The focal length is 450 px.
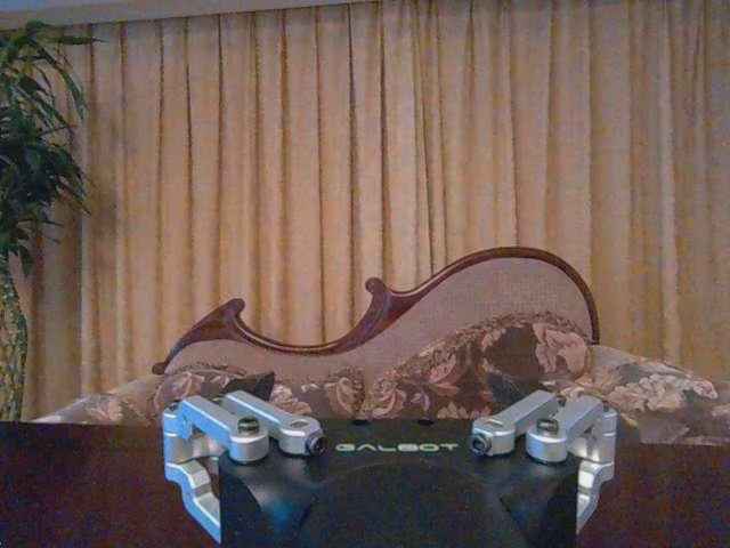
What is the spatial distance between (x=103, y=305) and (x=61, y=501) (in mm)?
2320

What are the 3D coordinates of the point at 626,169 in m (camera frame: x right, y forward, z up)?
(1.266, 2.113, 0.514)

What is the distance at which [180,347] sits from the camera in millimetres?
1783

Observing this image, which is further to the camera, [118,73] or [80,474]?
[118,73]

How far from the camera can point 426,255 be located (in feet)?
7.256

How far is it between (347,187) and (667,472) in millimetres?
1955

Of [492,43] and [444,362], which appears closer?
[444,362]

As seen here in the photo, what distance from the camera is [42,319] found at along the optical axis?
2437mm

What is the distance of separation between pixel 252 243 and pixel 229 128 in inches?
24.41

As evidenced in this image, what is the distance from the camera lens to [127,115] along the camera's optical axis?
2.384 meters

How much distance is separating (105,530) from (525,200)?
2165mm

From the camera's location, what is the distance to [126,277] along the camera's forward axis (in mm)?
2389

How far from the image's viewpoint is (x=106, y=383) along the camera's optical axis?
7.896 ft

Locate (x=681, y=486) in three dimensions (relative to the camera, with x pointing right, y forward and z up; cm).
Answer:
(29.3, 40.5, -19.2)

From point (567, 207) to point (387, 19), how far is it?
1282 millimetres

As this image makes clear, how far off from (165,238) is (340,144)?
1.054 m

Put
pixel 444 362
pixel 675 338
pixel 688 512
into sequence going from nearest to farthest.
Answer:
pixel 688 512
pixel 444 362
pixel 675 338

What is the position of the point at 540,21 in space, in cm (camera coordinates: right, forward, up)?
(87.6, 216.7, 125.5)

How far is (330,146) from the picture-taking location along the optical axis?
2.251 meters

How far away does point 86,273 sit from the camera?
239.2cm

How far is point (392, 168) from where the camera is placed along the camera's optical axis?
2190 millimetres

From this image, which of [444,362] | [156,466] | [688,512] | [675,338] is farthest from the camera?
[675,338]

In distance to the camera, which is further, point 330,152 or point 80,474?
point 330,152
